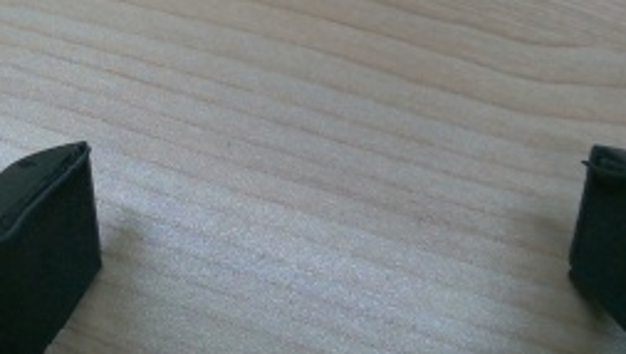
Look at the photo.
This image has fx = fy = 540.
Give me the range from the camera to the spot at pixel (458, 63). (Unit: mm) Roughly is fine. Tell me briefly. Somewhere near 120mm.
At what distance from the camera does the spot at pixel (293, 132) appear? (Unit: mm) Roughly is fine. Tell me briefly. I'd estimate 112mm.
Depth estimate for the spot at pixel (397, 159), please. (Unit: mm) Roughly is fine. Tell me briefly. I'd estimate 111mm.
